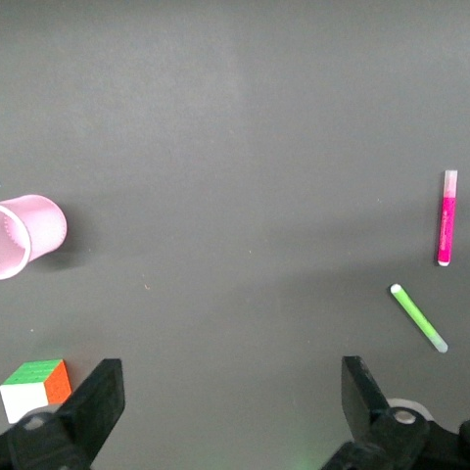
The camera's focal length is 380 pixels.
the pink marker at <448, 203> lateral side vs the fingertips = right
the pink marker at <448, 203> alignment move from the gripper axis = right 10.4 inches; up 3.2 inches
